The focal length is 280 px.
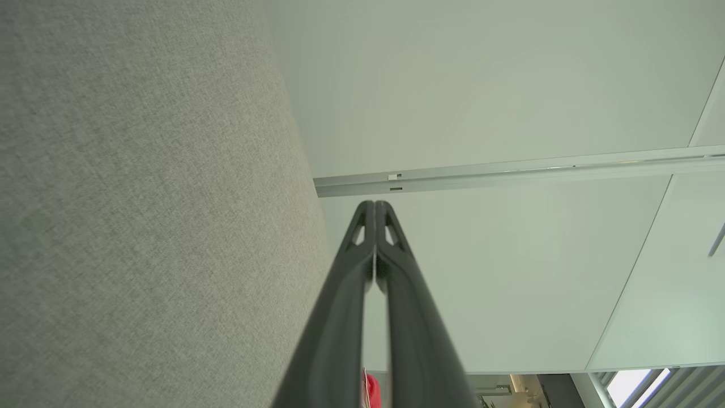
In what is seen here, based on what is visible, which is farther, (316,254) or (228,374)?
(316,254)

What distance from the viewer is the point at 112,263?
134mm

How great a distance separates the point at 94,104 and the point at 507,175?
0.787 m

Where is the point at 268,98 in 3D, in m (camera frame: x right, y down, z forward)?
(-0.103, -0.106, 0.301)

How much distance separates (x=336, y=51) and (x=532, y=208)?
26.07 inches

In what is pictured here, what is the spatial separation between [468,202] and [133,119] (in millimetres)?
765

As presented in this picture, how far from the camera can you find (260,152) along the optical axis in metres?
0.276

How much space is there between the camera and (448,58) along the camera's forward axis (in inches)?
23.58

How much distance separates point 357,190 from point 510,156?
1.356ft

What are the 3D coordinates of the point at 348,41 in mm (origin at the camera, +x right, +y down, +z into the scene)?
(-29, -338, 603)

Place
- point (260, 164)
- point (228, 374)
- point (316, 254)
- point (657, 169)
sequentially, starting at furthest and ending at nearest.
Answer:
point (657, 169), point (316, 254), point (260, 164), point (228, 374)

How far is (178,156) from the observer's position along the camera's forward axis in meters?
0.175

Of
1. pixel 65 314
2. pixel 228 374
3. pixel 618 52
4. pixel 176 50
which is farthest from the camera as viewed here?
pixel 618 52

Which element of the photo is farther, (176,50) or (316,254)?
(316,254)

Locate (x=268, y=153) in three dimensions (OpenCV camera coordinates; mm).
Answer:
(-99, -44, 290)

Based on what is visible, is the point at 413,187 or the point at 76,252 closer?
the point at 76,252

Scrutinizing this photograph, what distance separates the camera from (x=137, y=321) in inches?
5.69

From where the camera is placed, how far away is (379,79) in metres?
0.636

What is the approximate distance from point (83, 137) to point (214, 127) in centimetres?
9.3

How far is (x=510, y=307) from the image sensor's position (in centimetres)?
96.5

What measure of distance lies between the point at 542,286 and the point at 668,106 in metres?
0.600

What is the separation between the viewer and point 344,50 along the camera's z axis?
613 millimetres

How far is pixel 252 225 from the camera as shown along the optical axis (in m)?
0.252
